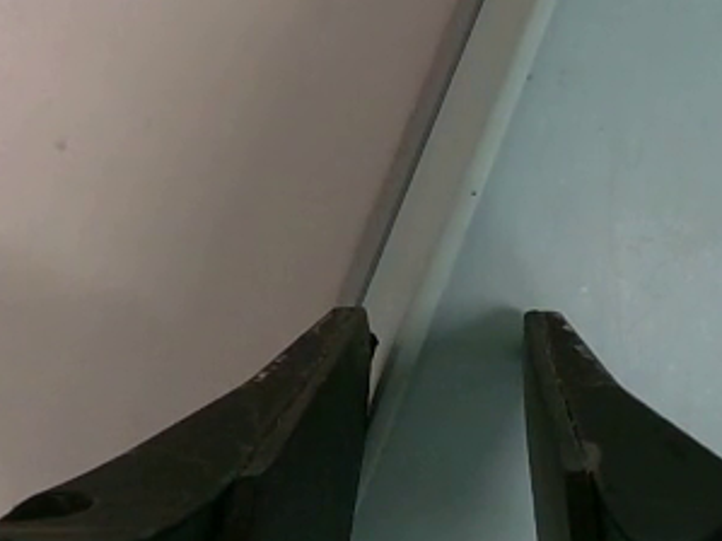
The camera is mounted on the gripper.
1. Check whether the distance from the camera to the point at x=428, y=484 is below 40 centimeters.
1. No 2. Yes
2
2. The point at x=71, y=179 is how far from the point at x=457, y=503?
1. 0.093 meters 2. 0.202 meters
2
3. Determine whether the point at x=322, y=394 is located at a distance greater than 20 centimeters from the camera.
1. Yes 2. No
2
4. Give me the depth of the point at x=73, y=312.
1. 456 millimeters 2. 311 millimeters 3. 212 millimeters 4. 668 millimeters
2
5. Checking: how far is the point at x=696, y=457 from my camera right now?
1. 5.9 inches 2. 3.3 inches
2
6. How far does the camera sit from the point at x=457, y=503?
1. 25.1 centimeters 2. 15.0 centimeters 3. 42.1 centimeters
2
